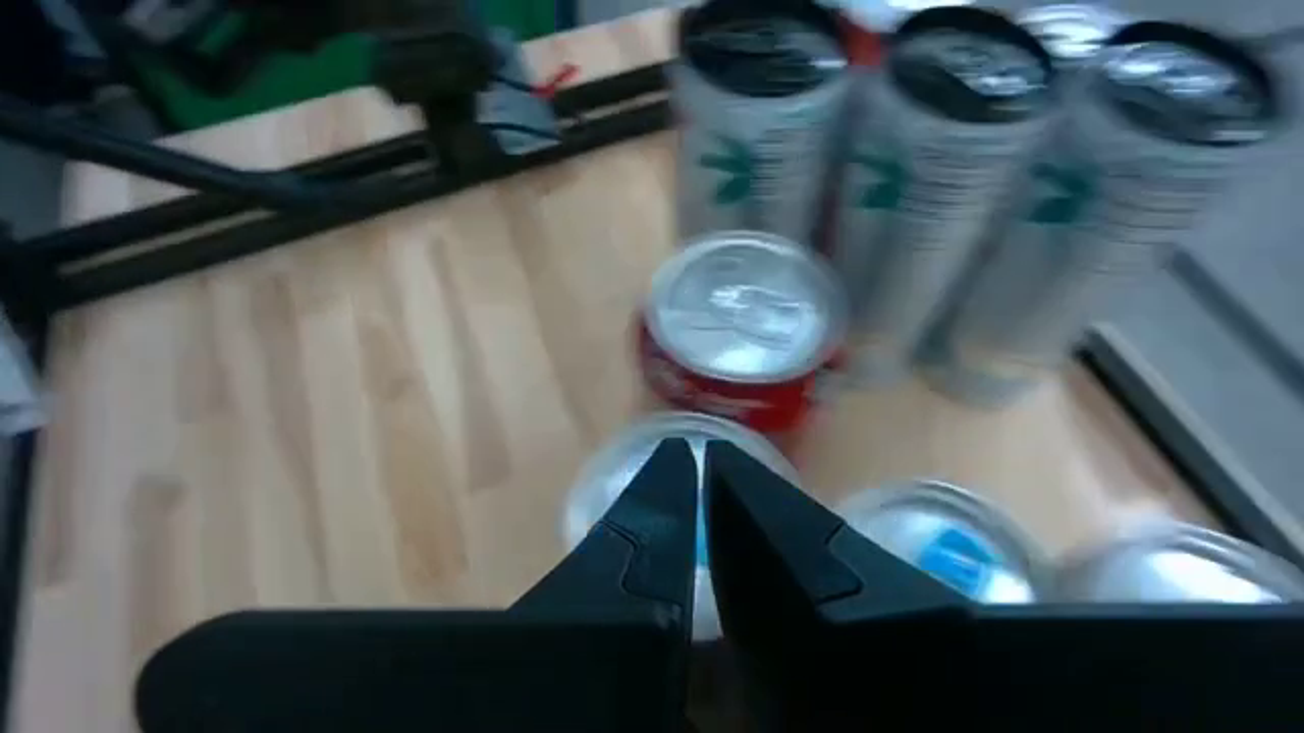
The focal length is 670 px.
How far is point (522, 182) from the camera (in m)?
0.597
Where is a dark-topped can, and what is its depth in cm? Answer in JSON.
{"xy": [758, 72], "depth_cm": 19.6}
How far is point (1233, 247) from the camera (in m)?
1.561
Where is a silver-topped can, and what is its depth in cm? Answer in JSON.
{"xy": [930, 520], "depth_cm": 14.7}
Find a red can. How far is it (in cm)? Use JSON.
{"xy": [744, 308], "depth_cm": 19.3}
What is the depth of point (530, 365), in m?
0.497
